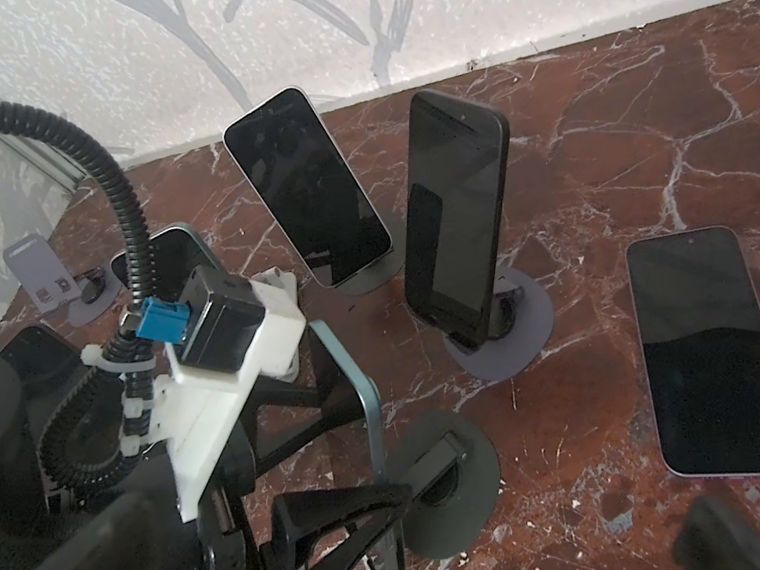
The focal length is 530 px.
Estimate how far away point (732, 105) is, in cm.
41.9
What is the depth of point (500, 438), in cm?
35.4
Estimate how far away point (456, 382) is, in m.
0.389
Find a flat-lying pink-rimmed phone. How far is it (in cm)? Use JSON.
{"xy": [711, 346], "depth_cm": 32.2}
